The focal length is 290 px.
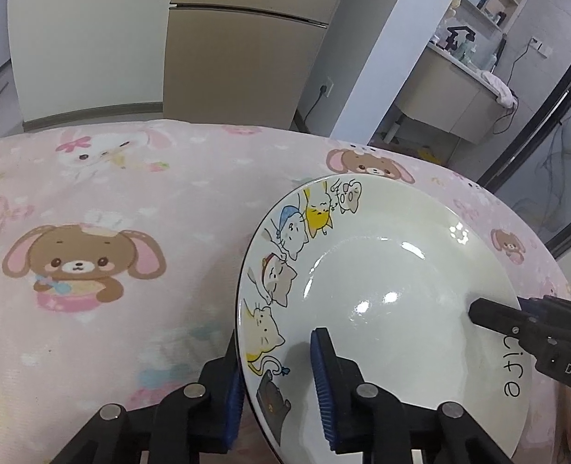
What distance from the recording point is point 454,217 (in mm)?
183

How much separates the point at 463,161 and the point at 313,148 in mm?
2115

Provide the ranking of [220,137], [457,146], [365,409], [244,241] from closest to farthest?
[365,409] < [244,241] < [220,137] < [457,146]

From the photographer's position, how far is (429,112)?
4.232 feet

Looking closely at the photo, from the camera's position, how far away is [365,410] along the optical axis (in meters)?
0.07

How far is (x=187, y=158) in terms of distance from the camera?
0.18 metres

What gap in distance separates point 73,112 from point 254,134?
166.3cm

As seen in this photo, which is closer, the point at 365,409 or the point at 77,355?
the point at 365,409

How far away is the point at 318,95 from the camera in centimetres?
139.9

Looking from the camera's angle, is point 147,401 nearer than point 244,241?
Yes

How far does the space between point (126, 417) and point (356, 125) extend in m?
1.44

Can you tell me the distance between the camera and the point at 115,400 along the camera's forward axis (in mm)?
87

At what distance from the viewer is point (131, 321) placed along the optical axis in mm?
110

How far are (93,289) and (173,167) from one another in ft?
0.30

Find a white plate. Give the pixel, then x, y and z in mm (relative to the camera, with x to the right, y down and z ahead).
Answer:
(391, 303), at (63, 41, 157)

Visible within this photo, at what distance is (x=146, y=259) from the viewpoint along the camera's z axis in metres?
0.13

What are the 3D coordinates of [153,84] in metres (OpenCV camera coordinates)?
(-0.703, -0.823, 1.273)

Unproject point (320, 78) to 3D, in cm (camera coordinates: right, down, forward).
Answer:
(18.7, -83.4, 136.5)

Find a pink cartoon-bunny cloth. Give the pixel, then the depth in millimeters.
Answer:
[72, 228], 125 millimeters
